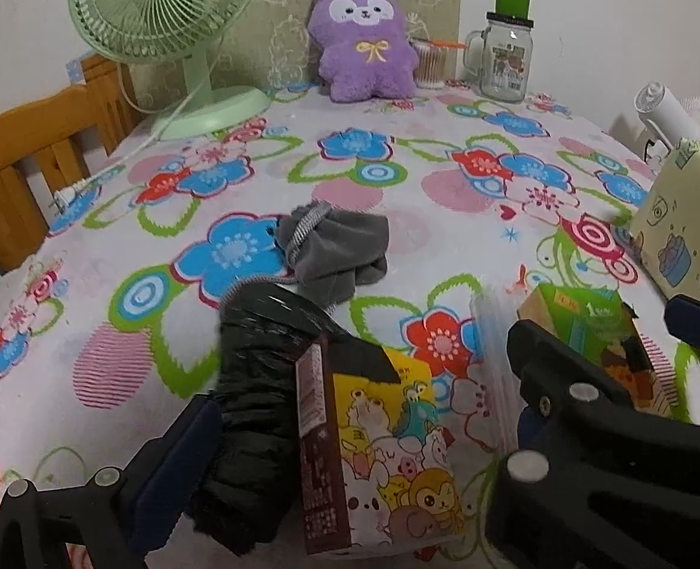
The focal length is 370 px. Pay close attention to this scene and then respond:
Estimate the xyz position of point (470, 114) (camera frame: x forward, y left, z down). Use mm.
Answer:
(416, -151, -218)

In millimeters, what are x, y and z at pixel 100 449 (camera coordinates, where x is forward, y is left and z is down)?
(134, 122, 78)

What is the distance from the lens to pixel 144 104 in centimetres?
50.7

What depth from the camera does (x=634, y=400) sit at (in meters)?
0.10

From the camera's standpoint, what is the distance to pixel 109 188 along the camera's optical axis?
31.9 centimetres

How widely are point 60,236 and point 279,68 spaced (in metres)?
0.43

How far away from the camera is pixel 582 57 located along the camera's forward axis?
1.771ft

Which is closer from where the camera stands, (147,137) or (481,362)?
(481,362)

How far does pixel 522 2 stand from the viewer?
0.37 meters

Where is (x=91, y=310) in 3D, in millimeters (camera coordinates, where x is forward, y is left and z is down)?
(198, 171, 15)

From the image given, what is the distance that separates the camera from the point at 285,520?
11.7 cm

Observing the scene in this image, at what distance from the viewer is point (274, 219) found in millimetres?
255

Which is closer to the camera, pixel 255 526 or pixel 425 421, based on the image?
pixel 255 526

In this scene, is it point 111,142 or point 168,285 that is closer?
point 168,285

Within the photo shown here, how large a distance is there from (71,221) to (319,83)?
432 millimetres

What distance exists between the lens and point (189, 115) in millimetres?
409

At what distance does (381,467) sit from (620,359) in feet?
0.34

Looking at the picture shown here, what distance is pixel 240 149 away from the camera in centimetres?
35.3

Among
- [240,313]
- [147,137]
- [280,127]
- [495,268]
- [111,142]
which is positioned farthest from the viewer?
[111,142]

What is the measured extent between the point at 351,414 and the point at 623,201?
0.33m

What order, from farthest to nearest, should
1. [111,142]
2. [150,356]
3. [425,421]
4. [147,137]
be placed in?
[111,142]
[147,137]
[150,356]
[425,421]

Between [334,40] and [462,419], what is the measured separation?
479mm

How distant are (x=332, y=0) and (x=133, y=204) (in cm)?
38.6
